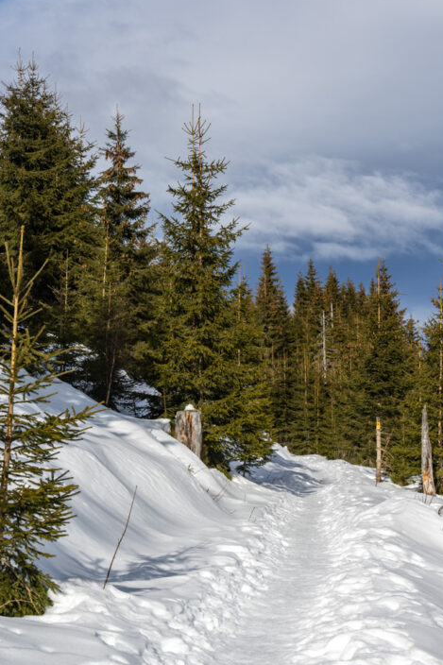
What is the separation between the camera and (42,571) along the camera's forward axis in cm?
592

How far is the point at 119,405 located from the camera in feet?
68.2

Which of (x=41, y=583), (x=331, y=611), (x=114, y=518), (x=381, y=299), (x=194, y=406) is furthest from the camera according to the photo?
(x=381, y=299)

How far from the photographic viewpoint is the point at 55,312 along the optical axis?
60.4ft

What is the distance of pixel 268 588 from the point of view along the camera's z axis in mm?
8189

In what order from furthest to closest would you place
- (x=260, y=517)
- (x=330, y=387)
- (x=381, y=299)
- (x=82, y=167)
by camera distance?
(x=330, y=387), (x=381, y=299), (x=82, y=167), (x=260, y=517)

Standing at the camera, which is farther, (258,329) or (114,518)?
(258,329)

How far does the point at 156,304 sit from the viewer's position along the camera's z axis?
61.2 ft

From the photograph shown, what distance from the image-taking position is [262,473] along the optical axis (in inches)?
1174

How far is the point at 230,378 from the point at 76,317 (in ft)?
19.2

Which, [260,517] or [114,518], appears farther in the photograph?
[260,517]

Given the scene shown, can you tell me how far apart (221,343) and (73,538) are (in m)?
10.3

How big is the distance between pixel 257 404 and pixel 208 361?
90.0 inches

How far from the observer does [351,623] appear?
605cm

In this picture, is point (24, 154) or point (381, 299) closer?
point (24, 154)

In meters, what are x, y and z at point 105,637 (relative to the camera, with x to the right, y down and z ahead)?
(-1.17, 3.07, 5.08)

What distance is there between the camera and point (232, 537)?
10.7m

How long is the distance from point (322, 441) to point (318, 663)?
39.5 metres

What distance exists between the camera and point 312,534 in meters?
13.0

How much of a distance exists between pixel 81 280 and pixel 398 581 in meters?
15.0

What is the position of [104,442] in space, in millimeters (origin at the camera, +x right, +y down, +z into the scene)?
(-2789, 2635, 12155)

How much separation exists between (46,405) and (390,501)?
1026 centimetres

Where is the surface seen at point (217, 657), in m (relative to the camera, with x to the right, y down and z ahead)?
(-0.04, 3.55, 5.48)
